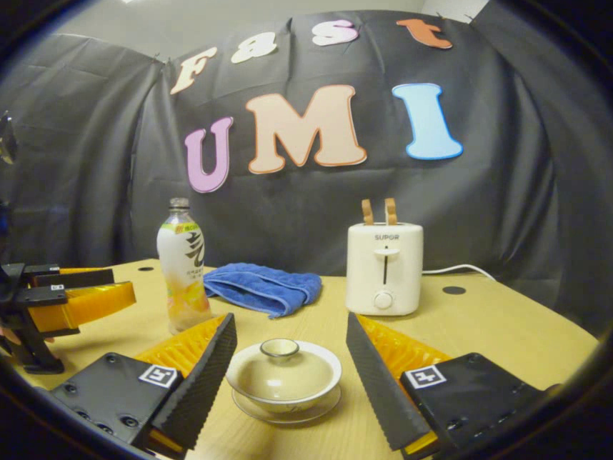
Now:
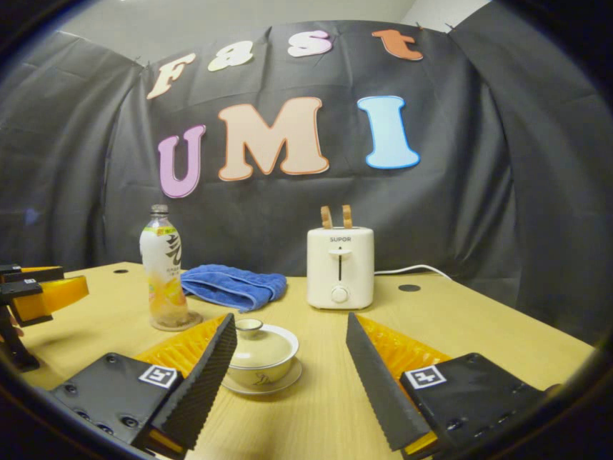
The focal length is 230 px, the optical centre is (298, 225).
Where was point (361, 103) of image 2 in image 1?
[396, 90]
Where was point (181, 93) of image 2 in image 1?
[205, 87]
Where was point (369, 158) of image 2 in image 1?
[409, 148]
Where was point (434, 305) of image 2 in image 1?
[479, 309]
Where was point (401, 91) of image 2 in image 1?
[437, 79]
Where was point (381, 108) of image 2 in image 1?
[418, 95]
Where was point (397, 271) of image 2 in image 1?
[440, 271]
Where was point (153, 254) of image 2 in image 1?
[171, 254]
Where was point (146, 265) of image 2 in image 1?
[164, 266]
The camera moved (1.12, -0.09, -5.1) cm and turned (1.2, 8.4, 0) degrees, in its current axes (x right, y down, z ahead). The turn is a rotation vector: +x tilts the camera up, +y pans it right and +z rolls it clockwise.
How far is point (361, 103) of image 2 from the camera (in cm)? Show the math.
Match in image 1: (396, 90)
Lens distortion: too large to triangulate
Depth ≈ 67.2 cm
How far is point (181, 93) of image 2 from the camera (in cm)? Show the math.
Match in image 1: (205, 87)
Lens distortion: too large to triangulate
Depth ≈ 76.4 cm
